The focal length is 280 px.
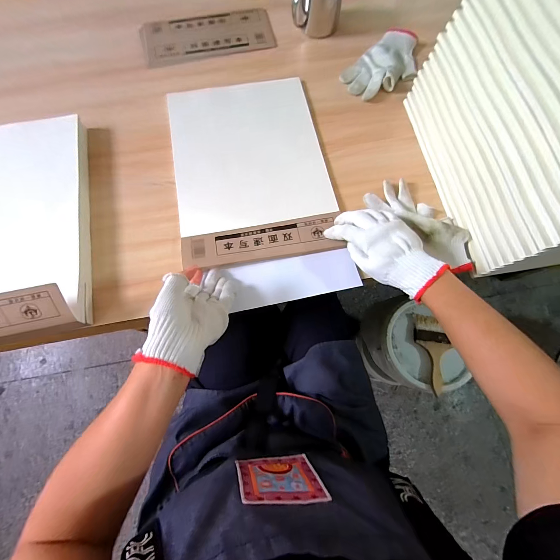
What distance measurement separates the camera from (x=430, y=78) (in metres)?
0.472

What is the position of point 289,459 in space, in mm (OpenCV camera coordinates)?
(11, 204, 317)

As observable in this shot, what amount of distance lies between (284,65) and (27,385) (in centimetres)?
147.6

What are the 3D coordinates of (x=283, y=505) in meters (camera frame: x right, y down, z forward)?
(0.003, 0.194, 0.241)

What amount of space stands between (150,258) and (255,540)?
38.1 centimetres

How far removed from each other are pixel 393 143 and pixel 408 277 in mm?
303

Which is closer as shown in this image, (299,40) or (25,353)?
(299,40)

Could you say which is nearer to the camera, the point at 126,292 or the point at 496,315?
the point at 496,315

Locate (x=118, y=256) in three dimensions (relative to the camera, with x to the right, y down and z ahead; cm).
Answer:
(-25.7, -3.7, 44.4)

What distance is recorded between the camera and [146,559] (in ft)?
0.643

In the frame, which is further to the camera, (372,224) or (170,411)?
(372,224)

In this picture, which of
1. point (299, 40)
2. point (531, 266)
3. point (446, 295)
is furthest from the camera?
point (531, 266)

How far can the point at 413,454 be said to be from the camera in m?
1.090

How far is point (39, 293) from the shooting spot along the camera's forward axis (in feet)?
1.161

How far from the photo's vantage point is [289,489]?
26.3 centimetres

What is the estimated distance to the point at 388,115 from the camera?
53.8 cm

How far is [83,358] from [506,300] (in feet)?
6.360

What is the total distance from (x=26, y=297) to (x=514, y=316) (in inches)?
69.38

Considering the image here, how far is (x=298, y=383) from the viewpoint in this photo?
0.517m

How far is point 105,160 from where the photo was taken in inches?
19.51

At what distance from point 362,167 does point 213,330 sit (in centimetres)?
38.3

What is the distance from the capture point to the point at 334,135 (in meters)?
0.523

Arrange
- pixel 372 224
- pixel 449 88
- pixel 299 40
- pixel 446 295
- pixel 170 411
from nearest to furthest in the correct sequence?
pixel 170 411 < pixel 446 295 < pixel 372 224 < pixel 449 88 < pixel 299 40
